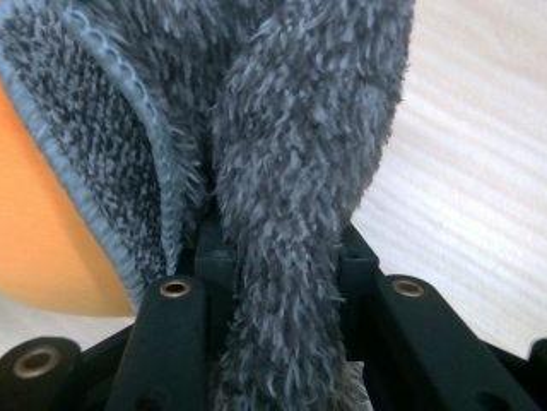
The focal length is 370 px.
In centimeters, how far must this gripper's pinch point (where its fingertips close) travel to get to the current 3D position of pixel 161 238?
3.6

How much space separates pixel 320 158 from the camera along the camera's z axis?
2.93 inches

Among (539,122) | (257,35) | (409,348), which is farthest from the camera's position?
(539,122)

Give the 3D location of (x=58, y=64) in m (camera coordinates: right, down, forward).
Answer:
(-0.045, -0.030, 0.074)

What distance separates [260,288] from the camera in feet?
0.237

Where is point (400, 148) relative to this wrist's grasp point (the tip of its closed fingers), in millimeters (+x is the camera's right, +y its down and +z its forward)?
(66, -36, 84)

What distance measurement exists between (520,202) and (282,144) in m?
0.170

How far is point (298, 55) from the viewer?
0.247ft

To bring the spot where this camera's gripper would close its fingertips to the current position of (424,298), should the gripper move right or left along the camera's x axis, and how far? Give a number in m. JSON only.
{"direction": "right", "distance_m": 0.030}

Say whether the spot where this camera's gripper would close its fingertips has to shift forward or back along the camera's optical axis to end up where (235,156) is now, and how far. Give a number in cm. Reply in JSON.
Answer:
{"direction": "back", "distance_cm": 3.3}

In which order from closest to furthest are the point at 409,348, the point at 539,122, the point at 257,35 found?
1. the point at 409,348
2. the point at 257,35
3. the point at 539,122

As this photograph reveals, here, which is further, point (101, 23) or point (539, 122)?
point (539, 122)

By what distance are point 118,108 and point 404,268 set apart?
14.6 centimetres

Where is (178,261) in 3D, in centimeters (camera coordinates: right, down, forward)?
(-2.3, 1.4, 8.9)

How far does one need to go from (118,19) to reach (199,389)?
0.239 ft

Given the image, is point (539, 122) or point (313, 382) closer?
point (313, 382)

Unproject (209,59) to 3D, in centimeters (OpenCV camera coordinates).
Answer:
(-1.5, -3.4, 8.5)

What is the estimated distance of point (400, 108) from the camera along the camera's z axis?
0.669 feet

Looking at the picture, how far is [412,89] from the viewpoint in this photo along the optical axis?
0.683ft

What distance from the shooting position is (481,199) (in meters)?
0.193

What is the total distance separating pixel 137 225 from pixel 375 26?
65mm

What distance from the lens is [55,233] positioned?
0.266 feet

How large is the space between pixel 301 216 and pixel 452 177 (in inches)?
5.86

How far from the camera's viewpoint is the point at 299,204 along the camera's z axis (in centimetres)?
7.4

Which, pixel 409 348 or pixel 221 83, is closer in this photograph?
pixel 409 348

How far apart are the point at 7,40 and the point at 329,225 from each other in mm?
76

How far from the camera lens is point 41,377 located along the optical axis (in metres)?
0.050
